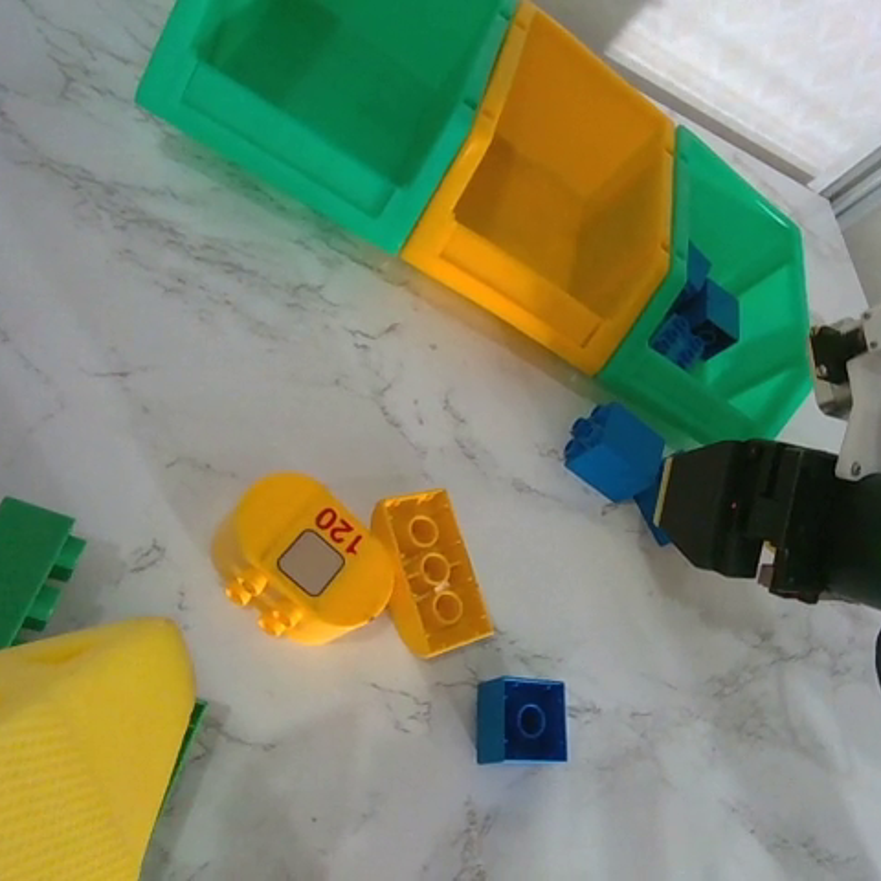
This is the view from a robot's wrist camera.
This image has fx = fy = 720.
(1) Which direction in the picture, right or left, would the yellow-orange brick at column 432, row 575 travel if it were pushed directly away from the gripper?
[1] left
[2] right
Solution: 1
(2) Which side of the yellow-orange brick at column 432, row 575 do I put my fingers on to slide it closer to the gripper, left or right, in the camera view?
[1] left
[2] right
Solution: 1
